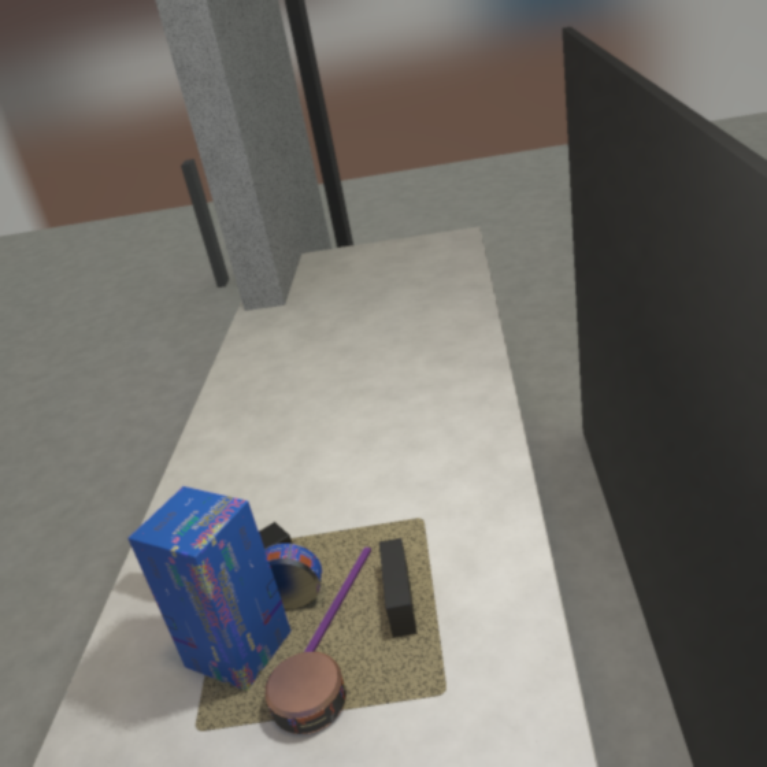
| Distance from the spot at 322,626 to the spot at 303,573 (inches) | 2.7 |
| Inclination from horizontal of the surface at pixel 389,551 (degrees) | 0 |
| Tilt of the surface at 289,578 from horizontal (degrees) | 90 |
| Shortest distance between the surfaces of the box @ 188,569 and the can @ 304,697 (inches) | 1.3 |
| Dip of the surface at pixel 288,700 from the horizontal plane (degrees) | 0 |
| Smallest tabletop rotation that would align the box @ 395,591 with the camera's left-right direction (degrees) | 86 |
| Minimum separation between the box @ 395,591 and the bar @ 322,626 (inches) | 1.3 |
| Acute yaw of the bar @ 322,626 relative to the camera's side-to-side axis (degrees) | 68 |
